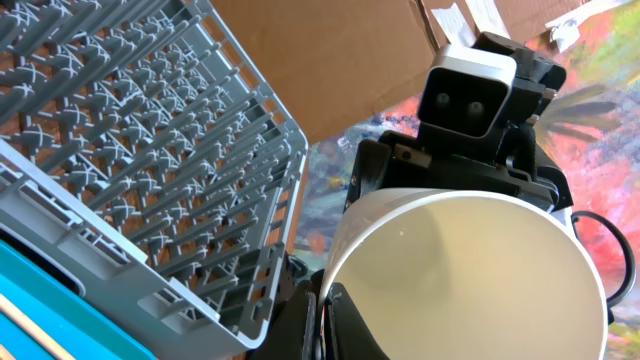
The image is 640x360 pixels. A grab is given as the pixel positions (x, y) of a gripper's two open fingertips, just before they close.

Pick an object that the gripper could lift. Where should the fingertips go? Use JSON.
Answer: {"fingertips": [[46, 146], [81, 159]]}

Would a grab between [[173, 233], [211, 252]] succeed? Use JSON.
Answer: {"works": false, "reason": "slips"}

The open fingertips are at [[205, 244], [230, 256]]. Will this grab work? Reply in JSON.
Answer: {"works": false, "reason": "misses"}

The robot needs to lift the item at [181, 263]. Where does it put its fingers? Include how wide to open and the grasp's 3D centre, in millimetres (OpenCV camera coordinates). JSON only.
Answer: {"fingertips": [[172, 253], [205, 262]], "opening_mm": 46, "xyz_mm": [-157, 92, 387]}

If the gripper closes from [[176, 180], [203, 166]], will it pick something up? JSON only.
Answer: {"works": true}

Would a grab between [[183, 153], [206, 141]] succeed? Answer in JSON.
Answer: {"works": false, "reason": "misses"}

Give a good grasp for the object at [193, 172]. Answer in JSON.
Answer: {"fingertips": [[187, 162], [200, 181]]}

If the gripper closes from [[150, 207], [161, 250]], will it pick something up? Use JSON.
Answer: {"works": true}

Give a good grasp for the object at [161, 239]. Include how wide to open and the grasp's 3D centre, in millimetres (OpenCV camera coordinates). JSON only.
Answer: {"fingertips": [[150, 250], [154, 209]], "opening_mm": 50, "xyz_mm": [-197, 57, 380]}

